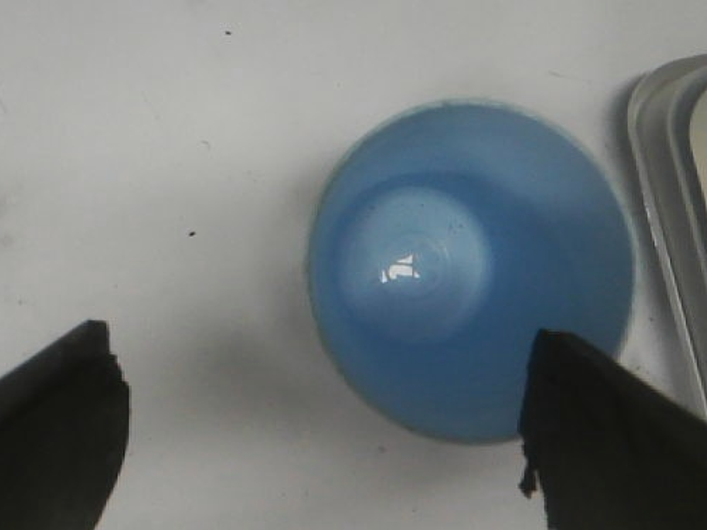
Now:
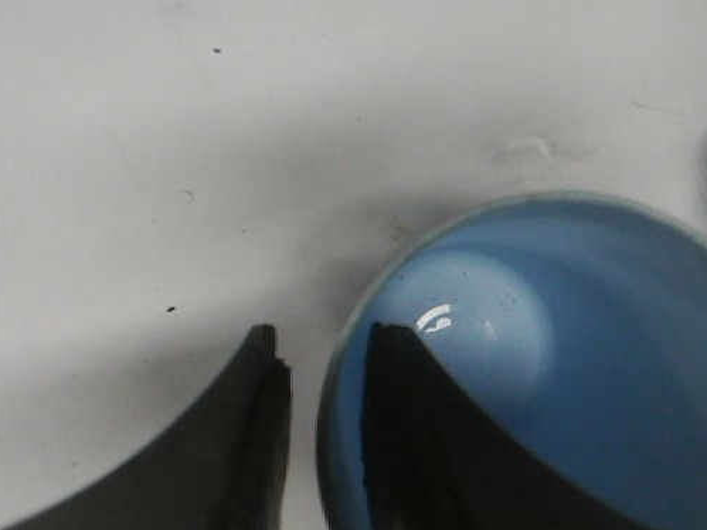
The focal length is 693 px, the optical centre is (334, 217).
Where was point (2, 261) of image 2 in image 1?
[59, 196]
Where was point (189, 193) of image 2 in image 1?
[205, 143]
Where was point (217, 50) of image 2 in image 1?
[228, 32]
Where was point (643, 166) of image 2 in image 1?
[560, 122]
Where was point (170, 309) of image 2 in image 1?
[191, 234]
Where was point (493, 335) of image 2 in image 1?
[448, 256]
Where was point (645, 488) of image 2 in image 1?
hidden
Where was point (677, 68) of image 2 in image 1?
[585, 46]
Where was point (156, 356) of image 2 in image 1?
[180, 270]
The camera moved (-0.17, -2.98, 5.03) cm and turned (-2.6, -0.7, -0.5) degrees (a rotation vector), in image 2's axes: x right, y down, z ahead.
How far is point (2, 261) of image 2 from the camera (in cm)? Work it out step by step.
Same point in image 1: (59, 196)
Lens distortion: small
With the camera's turn undone = (59, 196) rotated by (2.6, 0.7, 0.5) degrees = (68, 162)
Disparity in y = 162 - 261 = -99 px
Pixels from centre = 162 - 217 = -55 px
Depth = (focal length * move down - pixels from centre * move ahead) / disparity = (693 * (-2.98) - (-55) * 5.03) / (-99) = (-2065.14 - (-276.65)) / (-99) = -1788.49 / (-99) = 18.1 cm
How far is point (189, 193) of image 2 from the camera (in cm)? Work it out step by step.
Same point in image 1: (205, 143)
Lens distortion: small
With the camera's turn undone = (205, 143) rotated by (2.6, 0.7, 0.5) degrees = (214, 110)
Disparity in y = 110 - 193 = -83 px
Pixels from centre = 110 - 217 = -107 px
Depth = (focal length * move down - pixels from centre * move ahead) / disparity = (693 * (-2.98) - (-107) * 5.03) / (-83) = (-2065.14 - (-538.21)) / (-83) = -1526.93 / (-83) = 18.4 cm
